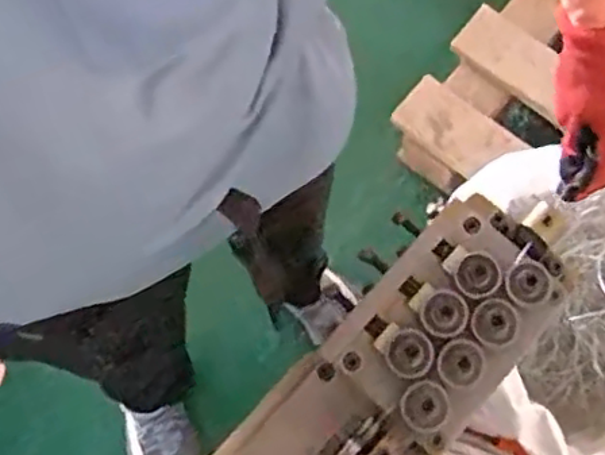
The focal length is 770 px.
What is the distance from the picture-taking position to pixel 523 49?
45.81 inches

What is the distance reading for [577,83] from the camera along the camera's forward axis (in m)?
0.519

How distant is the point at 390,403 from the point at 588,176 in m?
0.214

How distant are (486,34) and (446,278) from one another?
2.426 feet

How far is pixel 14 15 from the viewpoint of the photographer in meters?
0.249

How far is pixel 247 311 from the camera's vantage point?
1.229 meters

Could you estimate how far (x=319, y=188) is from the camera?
0.765 m

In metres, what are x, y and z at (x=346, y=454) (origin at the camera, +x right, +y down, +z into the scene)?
(0.031, 0.145, 0.507)

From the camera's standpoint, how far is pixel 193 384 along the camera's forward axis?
1199mm

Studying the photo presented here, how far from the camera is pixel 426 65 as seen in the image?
1.426 metres

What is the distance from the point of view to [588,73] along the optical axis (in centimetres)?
50.9

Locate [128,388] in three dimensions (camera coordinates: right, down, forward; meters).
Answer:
(-0.248, 0.233, 1.193)

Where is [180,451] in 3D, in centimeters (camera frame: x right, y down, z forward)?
(-17.1, 32.3, 117.6)

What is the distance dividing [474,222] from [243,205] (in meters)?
0.202

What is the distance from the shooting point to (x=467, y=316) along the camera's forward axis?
0.535 meters
